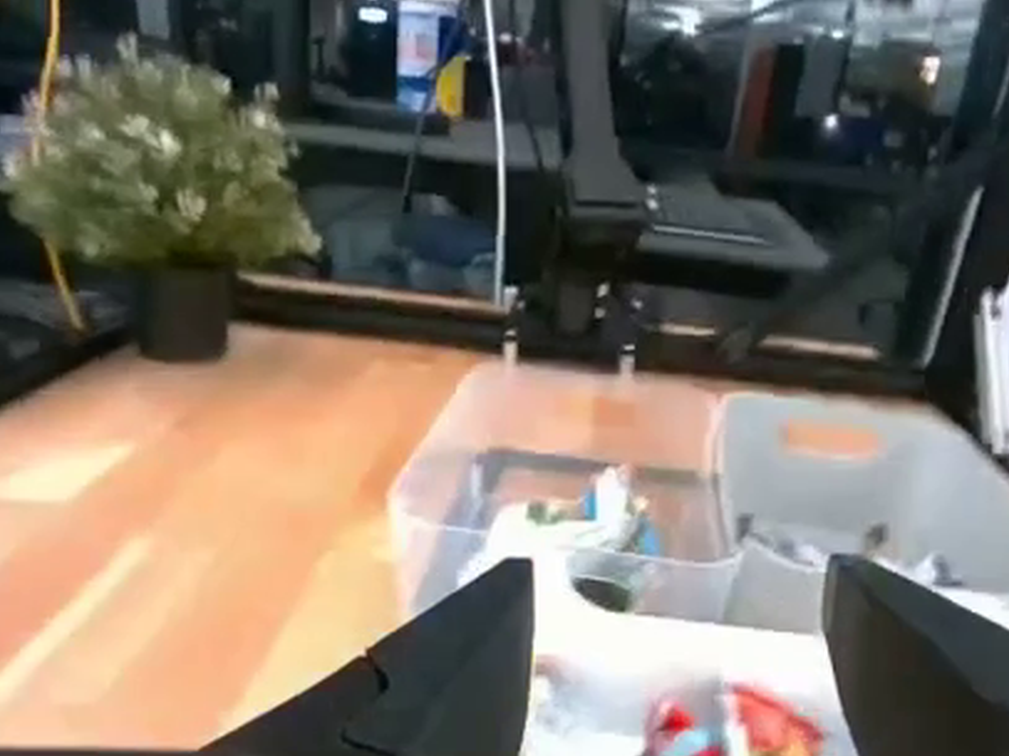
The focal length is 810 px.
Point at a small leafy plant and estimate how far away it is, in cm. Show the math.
Position in the image: (147, 184)
Edges: (137, 265), (208, 69)
Apparent size = sqrt((208 - 137)**2 + (265 - 69)**2) = 208 px
Actual size ~ 14.9 cm
Distance from the camera = focal length * actual size / apparent size = 810 * 14.9 / 208 = 58.0 cm
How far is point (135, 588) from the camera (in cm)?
36.9
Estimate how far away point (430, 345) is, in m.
0.74
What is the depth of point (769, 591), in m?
0.31
